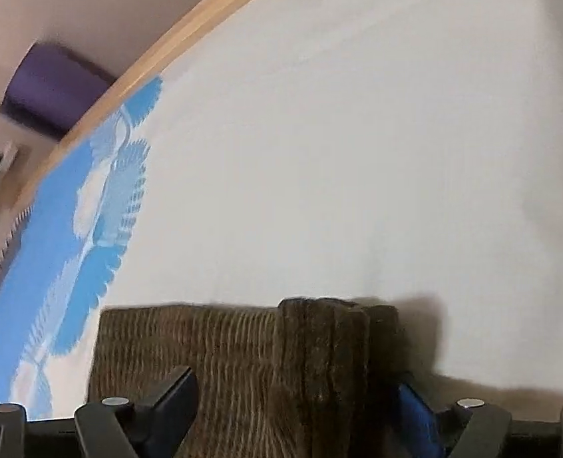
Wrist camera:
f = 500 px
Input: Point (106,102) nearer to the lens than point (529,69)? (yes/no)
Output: no
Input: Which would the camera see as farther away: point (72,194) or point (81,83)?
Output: point (81,83)
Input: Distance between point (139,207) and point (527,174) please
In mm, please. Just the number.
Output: 340
